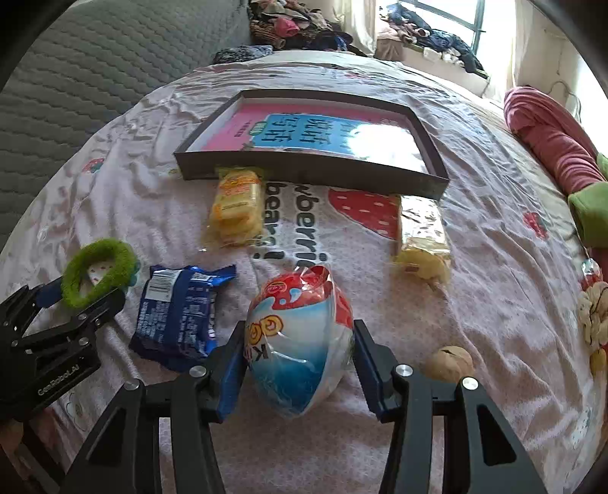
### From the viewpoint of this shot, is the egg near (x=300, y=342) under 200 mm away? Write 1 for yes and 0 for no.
1

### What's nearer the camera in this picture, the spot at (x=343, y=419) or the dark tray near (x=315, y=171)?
The spot at (x=343, y=419)

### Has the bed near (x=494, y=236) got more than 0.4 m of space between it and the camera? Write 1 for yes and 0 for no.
0

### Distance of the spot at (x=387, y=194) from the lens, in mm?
218 mm

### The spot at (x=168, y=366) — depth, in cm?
12.0 cm

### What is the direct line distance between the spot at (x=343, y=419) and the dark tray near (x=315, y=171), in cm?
20.7 cm

